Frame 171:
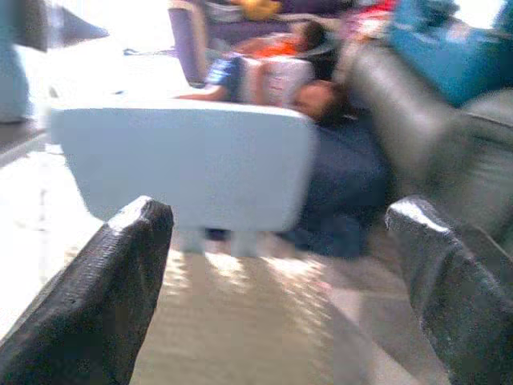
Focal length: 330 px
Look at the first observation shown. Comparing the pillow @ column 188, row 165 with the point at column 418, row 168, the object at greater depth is the point at column 418, row 168.
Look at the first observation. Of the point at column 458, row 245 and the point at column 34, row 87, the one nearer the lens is the point at column 458, row 245.
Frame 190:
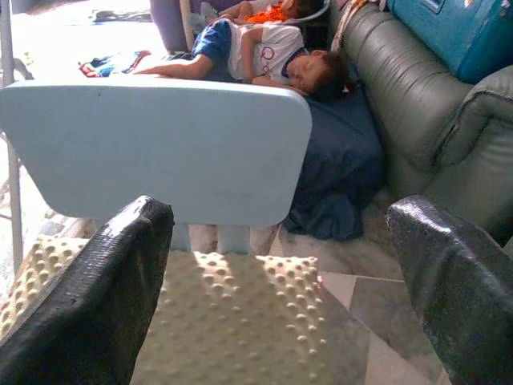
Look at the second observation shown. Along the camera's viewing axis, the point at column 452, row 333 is 72 mm out.
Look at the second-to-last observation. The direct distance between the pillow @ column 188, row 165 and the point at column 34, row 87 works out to 671 mm.
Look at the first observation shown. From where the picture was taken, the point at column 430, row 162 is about 824 mm away.
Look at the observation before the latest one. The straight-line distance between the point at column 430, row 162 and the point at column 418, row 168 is 36 mm.
